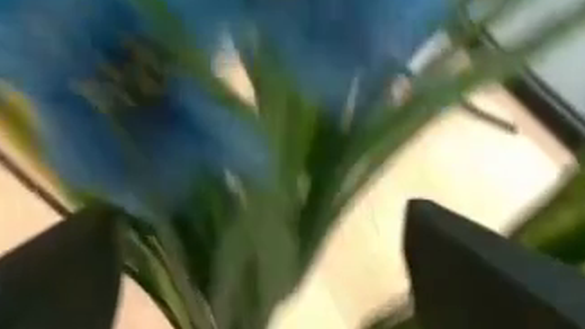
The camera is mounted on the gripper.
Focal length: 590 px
From where the picture was taken, the spot at pixel <126, 159> is about 0.086 m away.
The distance from the camera to the spot at pixel <373, 297> comes out to 0.340 m.
The distance from the camera to the spot at pixel <107, 189> comes out to 0.090 m.
From the look of it, the spot at pixel <22, 304> is 0.061 m from the camera.
The camera is separated from the spot at pixel <116, 58> by 0.078 m.
